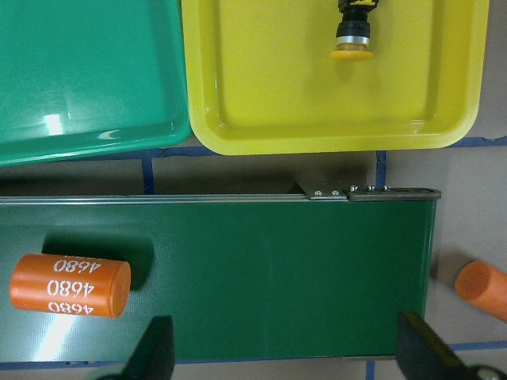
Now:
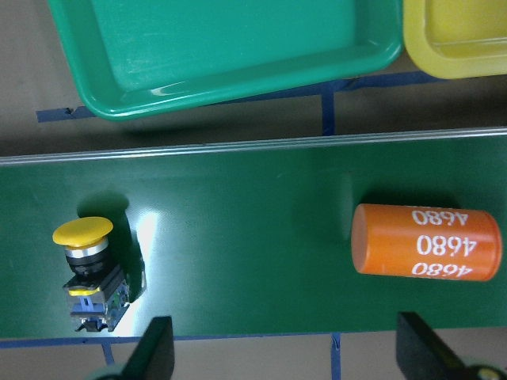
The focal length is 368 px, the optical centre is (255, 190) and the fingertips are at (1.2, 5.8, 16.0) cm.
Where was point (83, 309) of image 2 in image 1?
out of view
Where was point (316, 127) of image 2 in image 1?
[135, 184]
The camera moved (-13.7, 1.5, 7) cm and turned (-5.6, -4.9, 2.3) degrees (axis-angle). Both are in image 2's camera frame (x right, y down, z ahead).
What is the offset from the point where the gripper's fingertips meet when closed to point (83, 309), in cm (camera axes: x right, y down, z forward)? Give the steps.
Match in image 1: out of view, so can't triangulate
Depth by eye ≈ 25.8 cm
Right of the camera = (x − centre x) × depth ÷ focal length = (83 − 255) × 25.8 ÷ 368 = -12.1 cm
Down from the camera = (y − centre y) × depth ÷ focal length = (309 − 190) × 25.8 ÷ 368 = 8.3 cm
Offset = (right, down, depth) − fingertips = (-12.1, 8.3, 25.8) − (1.2, 5.8, 16.0) = (-13.3, 2.5, 9.8) cm
Between the fingers? no
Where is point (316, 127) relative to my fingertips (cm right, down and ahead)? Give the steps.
Match in image 1: (135, 184)
Lens distortion: small
Corrected for the turn = (135, 184) rotated by (5.6, 4.9, -2.3) degrees = (168, 153)
Shift in x = 168 − 316 = -148 px
Pixels from centre = 168 − 255 = -87 px
Depth = (focal length × move right − pixels from centre × move ahead) ÷ shift = (368 × (-13.7) − (-87) × 7) ÷ (-148) = (-5041.6 − (-609)) ÷ (-148) = -4432.6 ÷ (-148) = 30.0 cm
Right of the camera = (x − centre x) × depth ÷ focal length = (316 − 255) × 30.0 ÷ 368 = 5.0 cm
Down from the camera = (y − centre y) × depth ÷ focal length = (127 − 190) × 30.0 ÷ 368 = -5.1 cm
Offset = (right, down, depth) − fingertips = (5.0, -5.1, 30.0) − (1.2, 5.8, 16.0) = (3.8, -10.9, 14.0) cm
Between the fingers? no
